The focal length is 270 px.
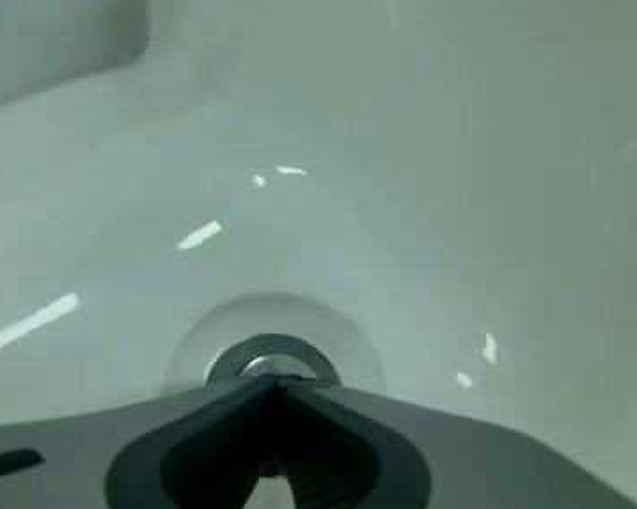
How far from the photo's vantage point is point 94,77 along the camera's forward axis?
0.253 meters

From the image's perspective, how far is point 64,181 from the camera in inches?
9.96

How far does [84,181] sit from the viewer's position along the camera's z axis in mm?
266

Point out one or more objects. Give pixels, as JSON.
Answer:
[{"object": "round chrome drain stopper", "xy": [270, 368]}]

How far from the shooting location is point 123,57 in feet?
0.872
